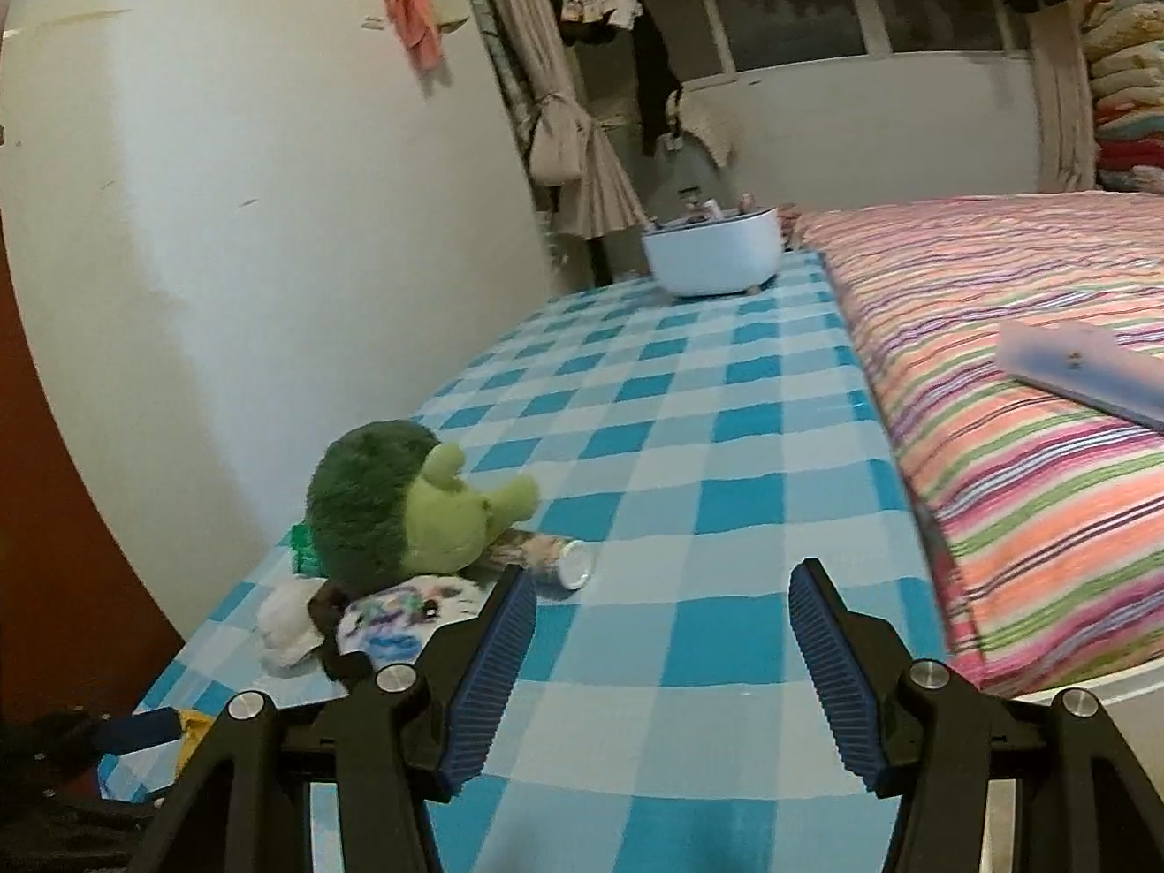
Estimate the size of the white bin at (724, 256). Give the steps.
True size ≈ 20.5 cm
Edges: (649, 267), (782, 246)
Size in the image = √((782 - 649)² + (267 - 246)²) = 135 px
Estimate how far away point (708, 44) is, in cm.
214.4
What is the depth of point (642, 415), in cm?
49.1
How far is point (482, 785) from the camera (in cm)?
18.9
